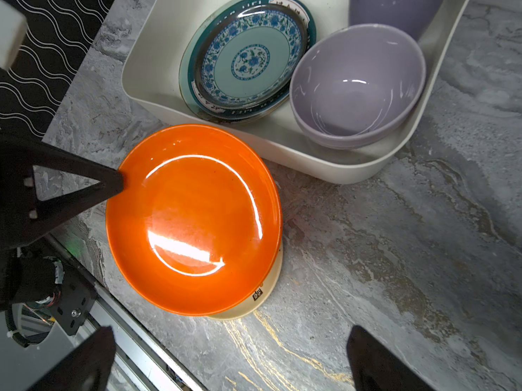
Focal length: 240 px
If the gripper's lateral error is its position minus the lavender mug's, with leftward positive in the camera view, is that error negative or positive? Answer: Positive
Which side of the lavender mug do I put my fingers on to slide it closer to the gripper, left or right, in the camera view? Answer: Right
